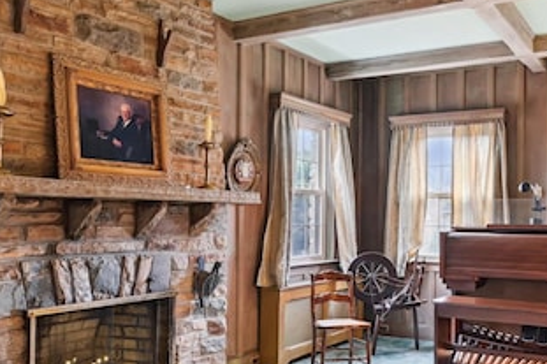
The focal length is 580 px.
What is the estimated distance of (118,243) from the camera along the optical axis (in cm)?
377

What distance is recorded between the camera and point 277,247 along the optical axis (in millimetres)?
5233

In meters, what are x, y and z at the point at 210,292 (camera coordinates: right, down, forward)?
(-0.45, 0.82, 4.30)

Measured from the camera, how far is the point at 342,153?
6.26 metres

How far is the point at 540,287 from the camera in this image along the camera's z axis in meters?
4.63

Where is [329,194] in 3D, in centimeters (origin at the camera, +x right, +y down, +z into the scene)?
(60, 13, 607)

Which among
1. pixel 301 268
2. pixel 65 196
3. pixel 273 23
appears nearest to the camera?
pixel 65 196

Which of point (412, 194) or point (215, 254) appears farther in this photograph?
point (412, 194)

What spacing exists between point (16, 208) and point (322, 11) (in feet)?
8.49

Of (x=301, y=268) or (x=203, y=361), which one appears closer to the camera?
(x=203, y=361)

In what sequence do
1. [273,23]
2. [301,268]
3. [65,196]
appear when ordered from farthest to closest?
[301,268], [273,23], [65,196]

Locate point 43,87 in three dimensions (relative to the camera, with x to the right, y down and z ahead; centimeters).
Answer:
(-124, -51, 346)

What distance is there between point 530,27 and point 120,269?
149 inches

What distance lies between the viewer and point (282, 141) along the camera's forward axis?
5.43m

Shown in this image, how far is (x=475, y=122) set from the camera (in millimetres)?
5927

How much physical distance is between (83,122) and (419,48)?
11.1ft

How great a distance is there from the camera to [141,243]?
391 centimetres

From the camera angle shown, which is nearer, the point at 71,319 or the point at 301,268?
the point at 71,319

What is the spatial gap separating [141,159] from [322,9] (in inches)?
71.1

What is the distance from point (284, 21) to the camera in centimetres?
476

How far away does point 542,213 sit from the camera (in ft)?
17.2

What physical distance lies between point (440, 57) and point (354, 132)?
1.46 metres

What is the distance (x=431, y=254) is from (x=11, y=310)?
14.0ft
